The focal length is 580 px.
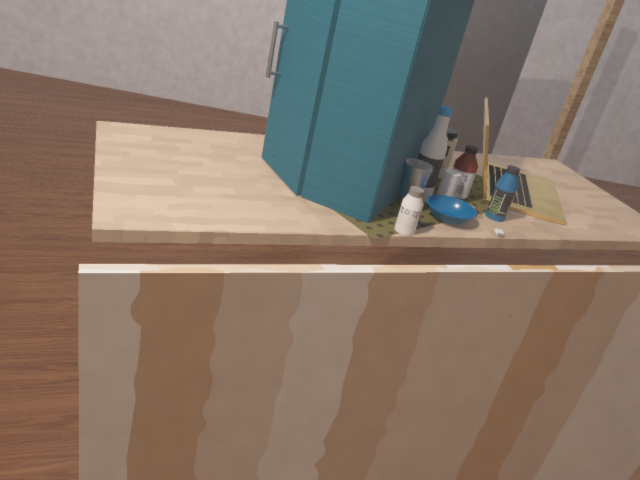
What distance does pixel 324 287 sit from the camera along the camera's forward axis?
0.828 m

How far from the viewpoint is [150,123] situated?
13.188 ft

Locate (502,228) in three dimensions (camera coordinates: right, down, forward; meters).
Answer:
(0.436, -0.027, 1.379)

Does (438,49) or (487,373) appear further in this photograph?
(438,49)

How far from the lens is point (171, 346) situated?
80.1 centimetres

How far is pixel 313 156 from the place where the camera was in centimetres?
125.1

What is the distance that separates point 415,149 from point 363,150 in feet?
0.874

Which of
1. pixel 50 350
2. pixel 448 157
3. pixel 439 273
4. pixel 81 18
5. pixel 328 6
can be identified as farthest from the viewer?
pixel 81 18

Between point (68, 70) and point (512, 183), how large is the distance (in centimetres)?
405.2

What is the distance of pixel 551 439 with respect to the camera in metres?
1.241

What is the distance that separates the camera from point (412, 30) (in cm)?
106.7

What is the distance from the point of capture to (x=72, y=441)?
1692mm

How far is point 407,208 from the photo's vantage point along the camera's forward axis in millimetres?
1217

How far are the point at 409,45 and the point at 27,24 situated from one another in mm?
4123

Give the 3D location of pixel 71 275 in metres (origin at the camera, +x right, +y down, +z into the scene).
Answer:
(-1.020, 0.146, 2.369)

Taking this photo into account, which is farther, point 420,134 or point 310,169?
point 420,134

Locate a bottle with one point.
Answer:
(435, 148)

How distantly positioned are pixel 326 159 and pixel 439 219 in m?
0.306
